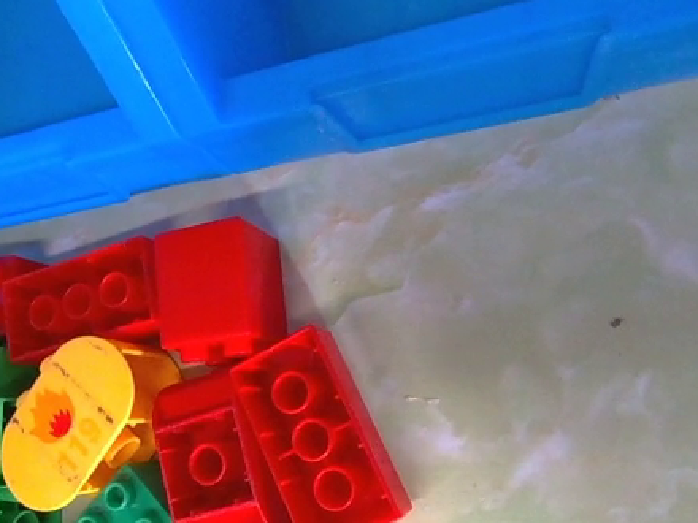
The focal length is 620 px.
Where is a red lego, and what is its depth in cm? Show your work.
Position in the image: (338, 481)
Endpoints: (268, 463), (369, 415)
Span in pixels = √((369 - 268)² + (463 - 415)²) = 112 px
Real span ≈ 3.4 cm
Depth = focal length · real span / span in pixels = 620 · 3.4 / 112 = 18.8 cm
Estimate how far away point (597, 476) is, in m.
0.182
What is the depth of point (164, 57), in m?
0.158
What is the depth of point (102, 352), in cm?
20.5
